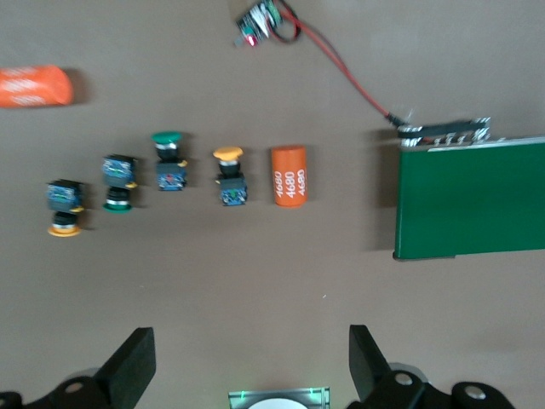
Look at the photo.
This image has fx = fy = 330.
In 'from the camera, the long dark green conveyor belt at x=473, y=201 is on the ___ of the yellow-capped button at x=230, y=175', which option is incorrect, left or right?

Left

To drop the green-capped button at x=169, y=160 out of the shot soonest, which way should the camera pan, right or left?

Right

Would you agree or disagree that, from the camera's view, the long dark green conveyor belt at x=473, y=201 is not on the gripper's left?

Agree

If the green-capped button at x=169, y=160 were nudged toward the picture's centre line, which way would it travel, left or right?

Right

